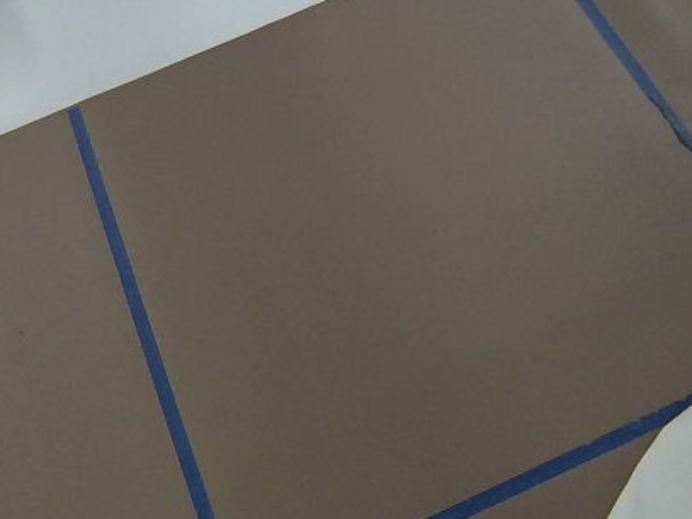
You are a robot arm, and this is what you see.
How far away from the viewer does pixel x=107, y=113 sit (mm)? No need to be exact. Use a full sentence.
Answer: Pixel x=107, y=113 sits 623 millimeters from the camera.
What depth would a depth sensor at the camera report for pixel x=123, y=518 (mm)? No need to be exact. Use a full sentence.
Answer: The distance between the camera and pixel x=123, y=518 comes out to 498 millimeters.
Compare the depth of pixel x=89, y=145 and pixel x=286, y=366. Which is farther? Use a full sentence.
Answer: From the camera's viewpoint, the farther of pixel x=89, y=145 and pixel x=286, y=366 is pixel x=89, y=145.
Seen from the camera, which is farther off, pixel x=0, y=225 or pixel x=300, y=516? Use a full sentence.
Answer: Measured from the camera, the farther of pixel x=0, y=225 and pixel x=300, y=516 is pixel x=0, y=225.
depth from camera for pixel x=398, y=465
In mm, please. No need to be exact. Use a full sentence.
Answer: From the viewpoint of this photo, pixel x=398, y=465 is 492 millimeters away.
